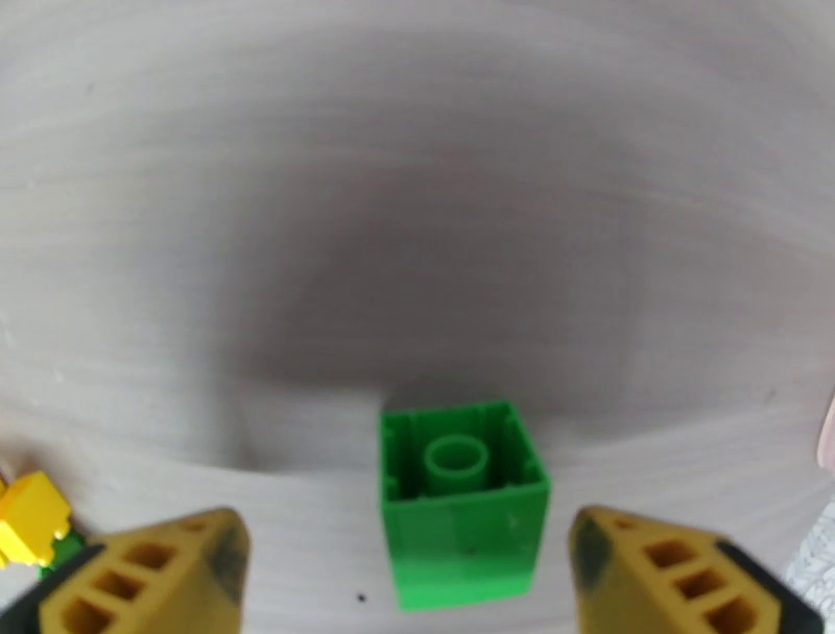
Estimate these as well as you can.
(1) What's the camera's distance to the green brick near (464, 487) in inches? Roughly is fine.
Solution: Roughly 3 in.
